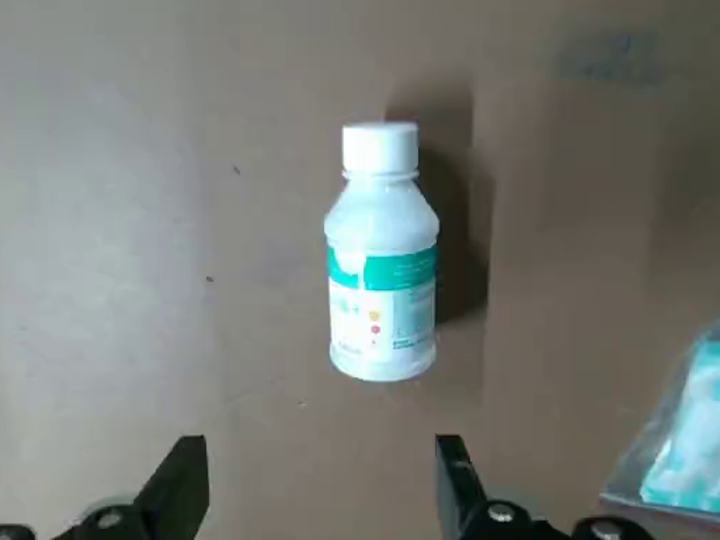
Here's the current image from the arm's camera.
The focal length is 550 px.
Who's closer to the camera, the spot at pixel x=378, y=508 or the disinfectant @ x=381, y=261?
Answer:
The disinfectant @ x=381, y=261 sits closer.
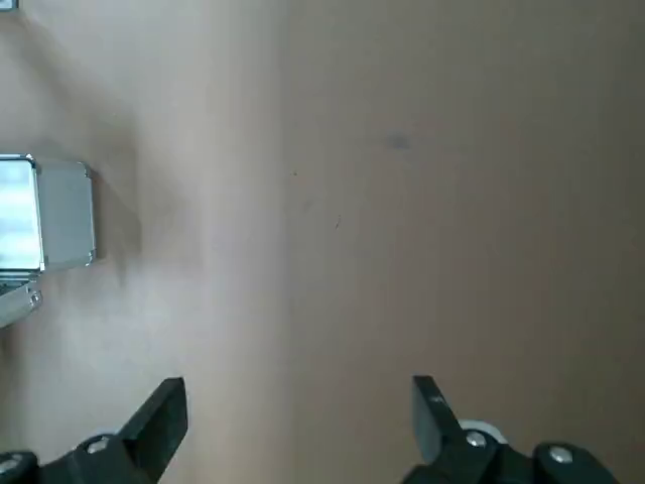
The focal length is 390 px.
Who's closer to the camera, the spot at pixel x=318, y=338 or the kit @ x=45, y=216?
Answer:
The kit @ x=45, y=216 sits closer.
